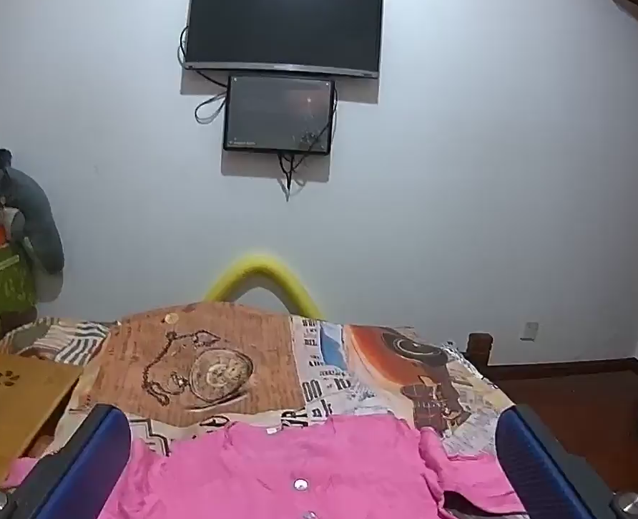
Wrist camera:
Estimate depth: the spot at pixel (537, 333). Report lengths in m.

It's about 1.945 m away.

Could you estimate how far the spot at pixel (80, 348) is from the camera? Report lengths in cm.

About 98.9 cm.

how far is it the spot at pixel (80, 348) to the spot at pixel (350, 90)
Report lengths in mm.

It's about 1303 mm.

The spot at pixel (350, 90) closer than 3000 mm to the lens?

Yes.

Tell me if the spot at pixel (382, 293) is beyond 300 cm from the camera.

No.

